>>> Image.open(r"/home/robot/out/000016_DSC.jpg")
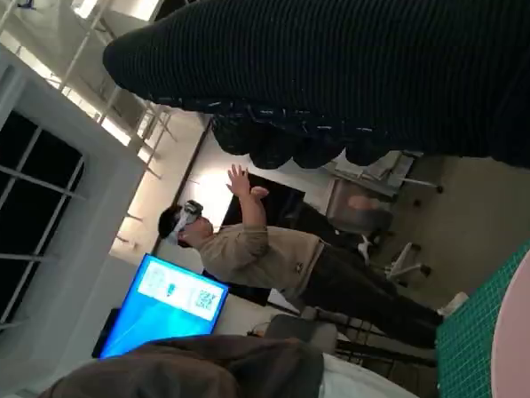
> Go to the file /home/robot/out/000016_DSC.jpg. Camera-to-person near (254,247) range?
Approximately 1308 millimetres.
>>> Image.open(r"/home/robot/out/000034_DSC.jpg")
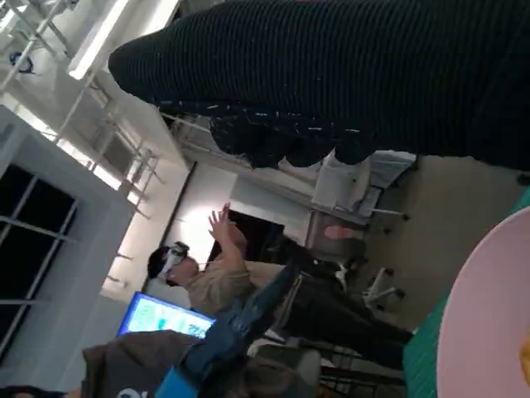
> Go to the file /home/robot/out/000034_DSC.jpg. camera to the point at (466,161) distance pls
I'd estimate 2239 millimetres.
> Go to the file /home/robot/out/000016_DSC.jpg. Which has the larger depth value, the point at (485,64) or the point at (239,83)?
The point at (239,83) is further away.
